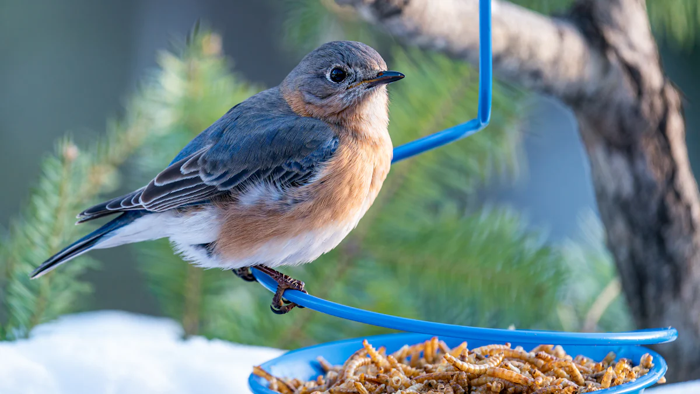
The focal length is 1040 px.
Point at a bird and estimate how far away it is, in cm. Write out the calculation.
Location: (266, 175)
Endpoints: (31, 276), (403, 77)
Apparent span = √((403 - 31)² + (276 - 77)²) = 422 px
True span ≈ 15.5 cm
Distance from the camera = focal length · true span / apparent span = 1040 · 15.5 / 422 = 38.2 cm
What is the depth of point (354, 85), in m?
0.386
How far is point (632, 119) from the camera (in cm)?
43.1
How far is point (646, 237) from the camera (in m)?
0.441
